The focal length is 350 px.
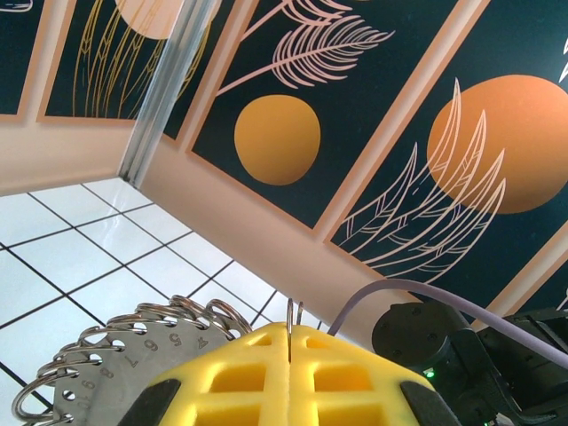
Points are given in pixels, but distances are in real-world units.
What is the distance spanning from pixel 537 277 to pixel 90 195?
80.5cm

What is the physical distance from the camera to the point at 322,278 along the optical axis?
723 millimetres

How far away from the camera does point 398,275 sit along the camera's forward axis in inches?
26.99

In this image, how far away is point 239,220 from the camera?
748 millimetres

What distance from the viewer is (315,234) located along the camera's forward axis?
716 millimetres

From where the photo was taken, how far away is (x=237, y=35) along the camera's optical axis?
66.9 centimetres

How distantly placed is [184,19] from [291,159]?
0.335 meters

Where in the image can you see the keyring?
[107,360]

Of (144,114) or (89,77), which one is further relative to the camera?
(144,114)

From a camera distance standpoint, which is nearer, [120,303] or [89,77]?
[120,303]

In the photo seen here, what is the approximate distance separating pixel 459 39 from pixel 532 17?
10.1cm

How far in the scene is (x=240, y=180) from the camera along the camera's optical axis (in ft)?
2.418

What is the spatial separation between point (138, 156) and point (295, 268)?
0.418 m

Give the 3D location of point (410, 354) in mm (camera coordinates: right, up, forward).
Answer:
(89, -97, 241)

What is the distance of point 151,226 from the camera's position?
0.632 meters

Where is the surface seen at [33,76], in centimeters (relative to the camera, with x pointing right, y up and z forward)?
(-34.4, 19.1, 48.1)

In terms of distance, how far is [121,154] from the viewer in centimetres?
74.8
